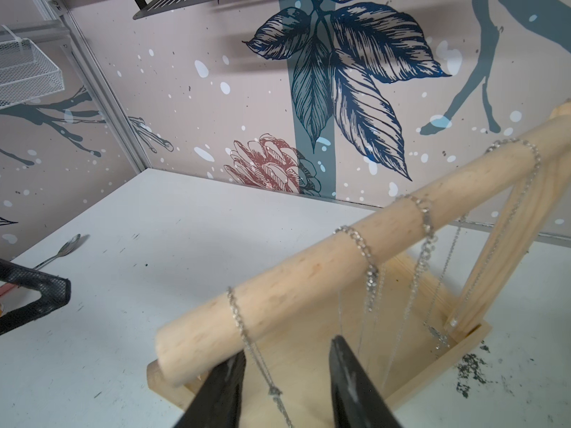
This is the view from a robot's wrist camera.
The camera sees the surface at 449,212 at a depth of 10.3 cm.
From the viewpoint of this photo, the crossbar at 297,289 is 8.2 cm away.
In this image, the depth of the surface at 259,136 is roughly 53.6 cm.
From the viewpoint of this photo, the surface at 99,19 is 53.3 cm away.
